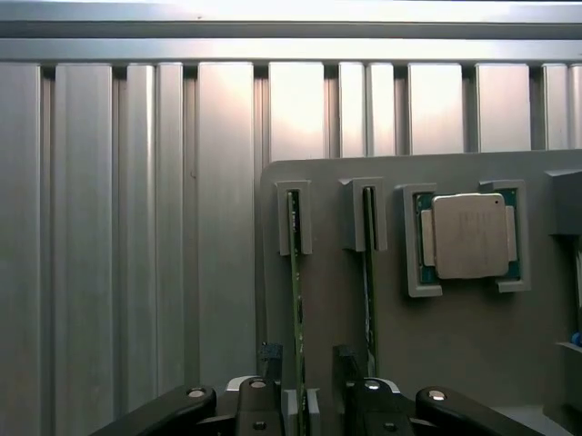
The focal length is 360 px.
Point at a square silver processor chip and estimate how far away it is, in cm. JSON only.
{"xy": [469, 222], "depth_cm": 18.1}
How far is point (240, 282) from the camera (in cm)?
19.8
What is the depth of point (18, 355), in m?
0.195
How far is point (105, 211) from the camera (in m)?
0.198
